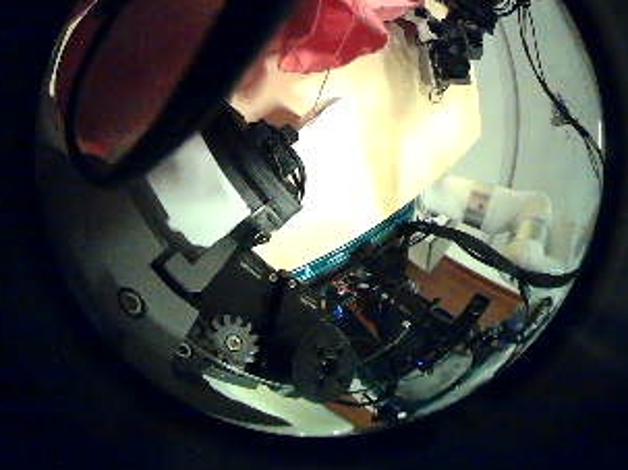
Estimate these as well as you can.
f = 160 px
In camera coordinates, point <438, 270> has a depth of 126 cm.
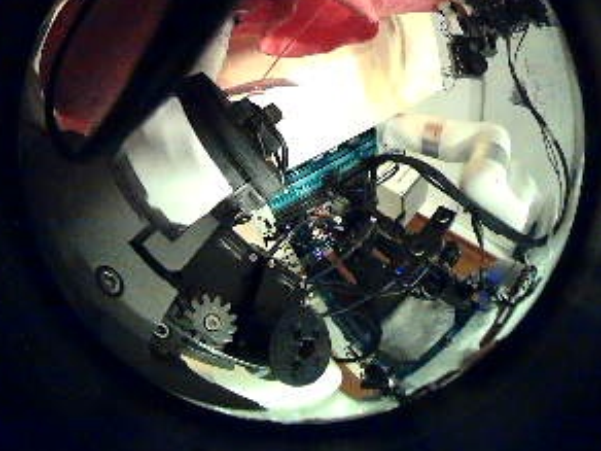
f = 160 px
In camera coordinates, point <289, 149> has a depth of 22 cm.
